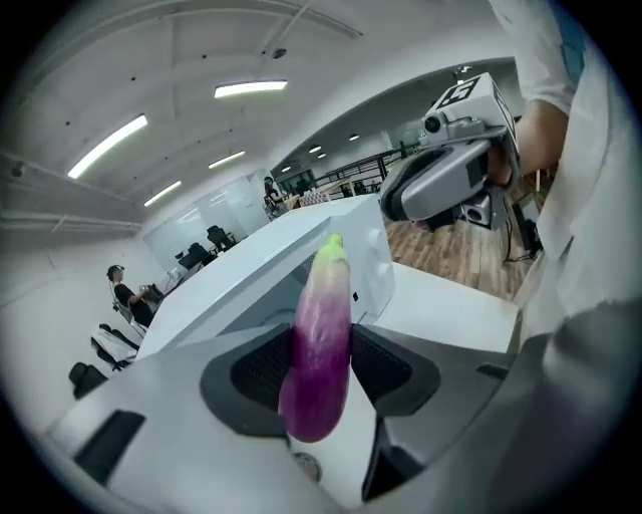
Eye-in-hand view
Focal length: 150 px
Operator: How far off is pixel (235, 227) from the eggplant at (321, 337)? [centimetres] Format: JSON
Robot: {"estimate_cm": 613.6}
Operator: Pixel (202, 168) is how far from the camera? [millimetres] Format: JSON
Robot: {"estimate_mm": 3971}
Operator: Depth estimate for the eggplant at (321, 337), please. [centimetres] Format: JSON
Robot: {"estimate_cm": 8.6}
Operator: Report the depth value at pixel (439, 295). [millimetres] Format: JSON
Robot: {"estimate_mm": 308}
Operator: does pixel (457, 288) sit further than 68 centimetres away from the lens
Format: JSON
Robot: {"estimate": false}
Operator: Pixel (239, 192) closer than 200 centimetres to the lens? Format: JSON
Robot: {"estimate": false}
